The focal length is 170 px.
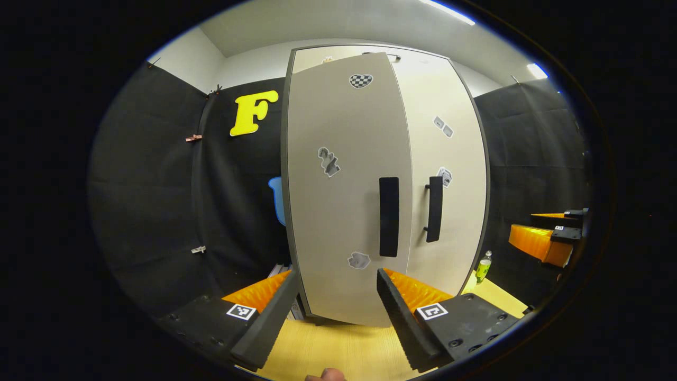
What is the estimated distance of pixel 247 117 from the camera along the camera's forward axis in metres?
0.833

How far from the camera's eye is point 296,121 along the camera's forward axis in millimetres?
366

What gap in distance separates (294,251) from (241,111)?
39.24 inches

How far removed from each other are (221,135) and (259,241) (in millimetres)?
753

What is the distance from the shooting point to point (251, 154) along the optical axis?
2.776ft

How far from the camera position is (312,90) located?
1.123 feet

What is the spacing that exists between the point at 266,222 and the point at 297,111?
0.722m

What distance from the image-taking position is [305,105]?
35.3 cm

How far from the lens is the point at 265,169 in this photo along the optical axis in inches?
34.14

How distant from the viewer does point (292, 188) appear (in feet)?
1.265

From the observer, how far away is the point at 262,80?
85.3 centimetres

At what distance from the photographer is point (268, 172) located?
2.859ft

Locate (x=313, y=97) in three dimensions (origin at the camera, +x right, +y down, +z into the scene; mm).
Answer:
(-59, -259, 342)

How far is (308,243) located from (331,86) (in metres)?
0.426

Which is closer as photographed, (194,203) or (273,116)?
(194,203)

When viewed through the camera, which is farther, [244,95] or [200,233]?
[244,95]

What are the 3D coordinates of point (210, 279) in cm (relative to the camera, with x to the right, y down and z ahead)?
(-77.1, 59.4, 65.9)

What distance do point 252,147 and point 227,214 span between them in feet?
1.481

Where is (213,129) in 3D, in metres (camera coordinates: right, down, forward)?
(-0.772, -0.441, 0.768)

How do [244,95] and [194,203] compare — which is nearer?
[194,203]

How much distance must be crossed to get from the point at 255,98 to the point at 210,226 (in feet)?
3.109
